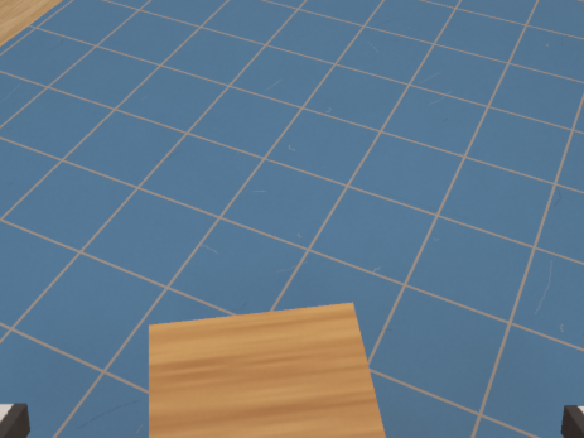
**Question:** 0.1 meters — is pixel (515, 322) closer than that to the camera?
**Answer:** no

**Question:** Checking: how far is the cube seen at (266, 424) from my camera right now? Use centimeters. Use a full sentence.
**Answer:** In this image, the depth of the cube seen at (266, 424) is roughly 13.4 centimeters.

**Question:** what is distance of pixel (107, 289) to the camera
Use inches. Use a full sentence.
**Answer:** The range from the camera to pixel (107, 289) is 8.3 inches.

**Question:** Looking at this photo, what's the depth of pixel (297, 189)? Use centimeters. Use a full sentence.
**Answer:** Pixel (297, 189) sits 24.1 centimeters from the camera.

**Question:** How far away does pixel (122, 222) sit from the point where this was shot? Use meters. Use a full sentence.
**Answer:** Along the camera's viewing axis, pixel (122, 222) is 0.230 meters out.

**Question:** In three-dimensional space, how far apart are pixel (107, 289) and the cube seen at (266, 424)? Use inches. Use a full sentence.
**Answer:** The vector from pixel (107, 289) to the cube seen at (266, 424) has a length of 3.7 inches.

